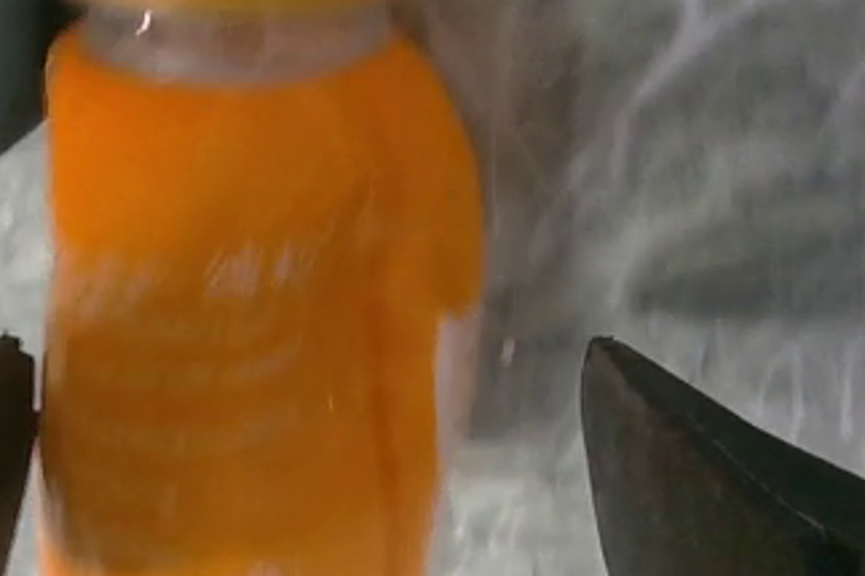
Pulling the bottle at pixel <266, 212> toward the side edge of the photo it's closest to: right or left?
Left

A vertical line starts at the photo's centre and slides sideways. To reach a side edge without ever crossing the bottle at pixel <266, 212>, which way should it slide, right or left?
Right

